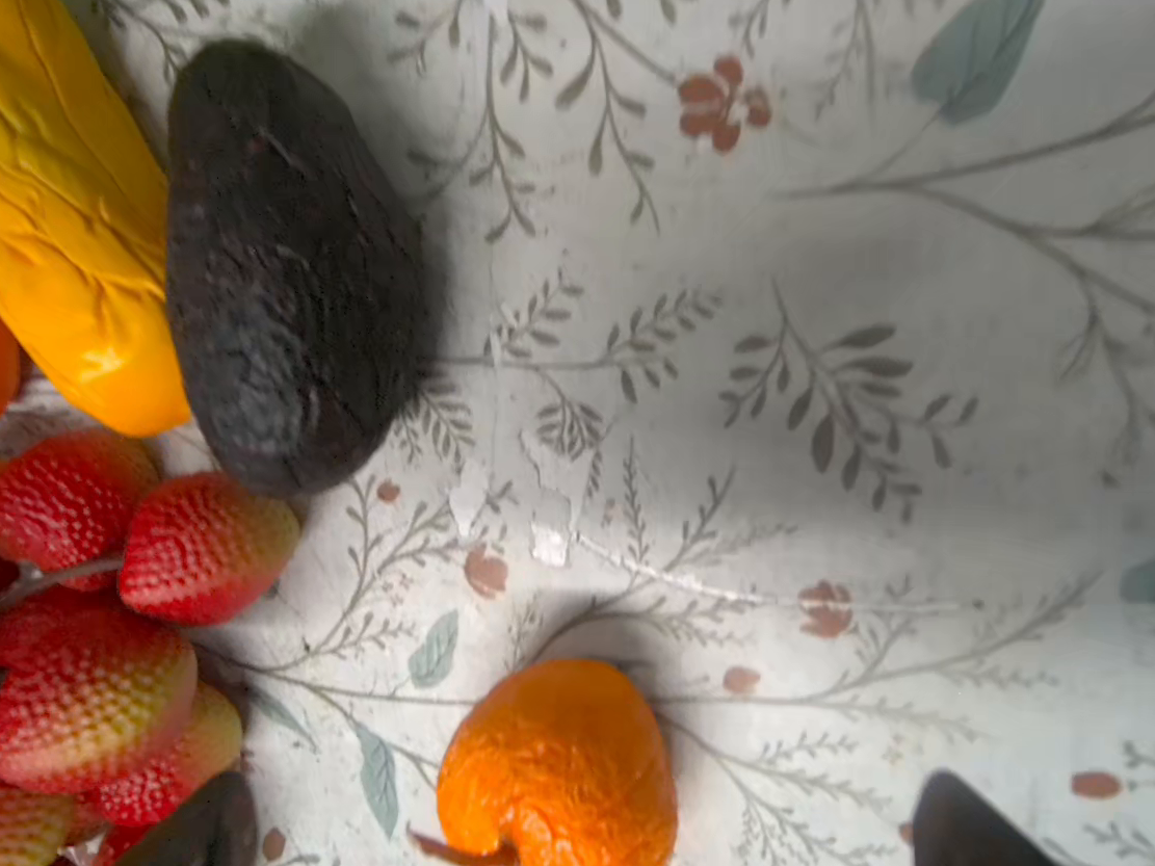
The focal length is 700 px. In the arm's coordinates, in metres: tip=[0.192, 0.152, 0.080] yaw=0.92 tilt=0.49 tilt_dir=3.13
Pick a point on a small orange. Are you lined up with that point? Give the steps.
Small orange: at (556, 795)
Going straight down, the gripper lands at: (676, 619)
Gap right in the picture ≈ -0.016 m
Gap up in the picture ≈ -0.021 m
Picture right, in the arm's axes = (cos(yaw), sin(yaw)) = (cos(0.92), sin(0.92)) = (0.606, 0.796)
Picture up, in the arm's axes = (-sin(yaw), cos(yaw)) = (-0.796, 0.606)
Move = gap right × picture right + gap up × picture up = -0.016 × (0.606, 0.796) + (-0.021) × (-0.796, 0.606) = (0.007, -0.025) m
Goal = tip + move = (0.192, 0.152) + (0.007, -0.025) = (0.199, 0.127) m
Length of the move = √(0.007² + (-0.025)²) = 0.026 m
Lined up (within 0.02 m)? 0.026 ≥ 0.02, so no
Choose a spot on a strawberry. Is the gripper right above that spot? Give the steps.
Strawberry: at (210, 540)
Going straight down, the gripper lands at: (676, 619)
Gap right in the picture ≈ -0.104 m
Gap up in the picture ≈ 0.018 m
Picture right, in the arm's axes = (cos(yaw), sin(yaw)) = (cos(0.92), sin(0.92)) = (0.606, 0.796)
Picture up, in the arm's axes = (-sin(yaw), cos(yaw)) = (-0.796, 0.606)
Move = gap right × picture right + gap up × picture up = -0.104 × (0.606, 0.796) + 0.018 × (-0.796, 0.606) = (-0.077, -0.072) m
Goal = tip + move = (0.192, 0.152) + (-0.077, -0.072) = (0.115, 0.080) m
Length of the move = √((-0.077)² + (-0.072)²) = 0.105 m
Lined up (within 0.02 m)? 0.105 ≥ 0.02, so no
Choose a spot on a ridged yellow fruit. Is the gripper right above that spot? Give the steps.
Ridged yellow fruit: at (2, 106)
Going straight down, the gripper lands at: (676, 619)
Gap right in the picture ≈ -0.148 m
Gap up in the picture ≈ 0.111 m
Picture right, in the arm's axes = (cos(yaw), sin(yaw)) = (cos(0.92), sin(0.92)) = (0.606, 0.796)
Picture up, in the arm's axes = (-sin(yaw), cos(yaw)) = (-0.796, 0.606)
Move = gap right × picture right + gap up × picture up = -0.148 × (0.606, 0.796) + 0.111 × (-0.796, 0.606) = (-0.178, -0.051) m
Goal = tip + move = (0.192, 0.152) + (-0.178, -0.051) = (0.014, 0.101) m
Length of the move = √((-0.178)² + (-0.051)²) = 0.185 m
Lined up (within 0.02 m)? 0.185 ≥ 0.02, so no
